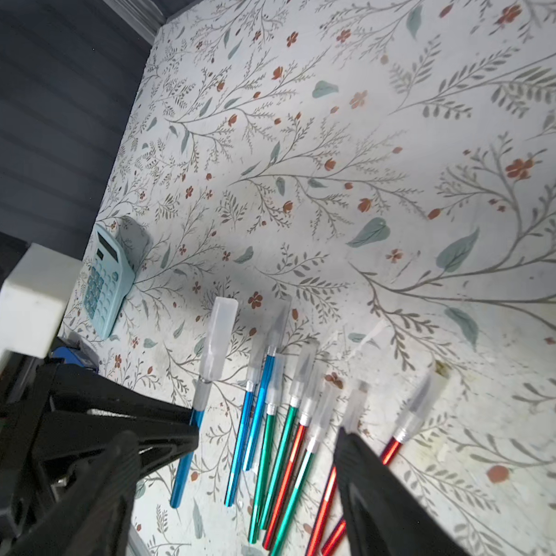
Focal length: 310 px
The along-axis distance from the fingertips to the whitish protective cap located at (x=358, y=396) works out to 103mm.
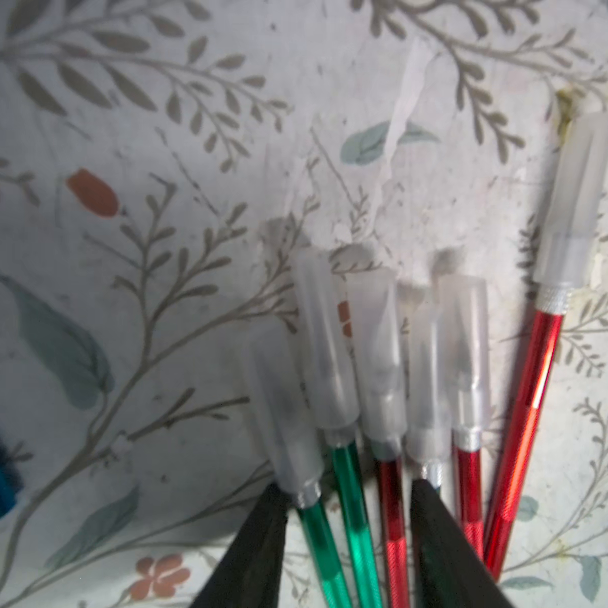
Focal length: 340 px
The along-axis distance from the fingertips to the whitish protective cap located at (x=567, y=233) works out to 23mm.
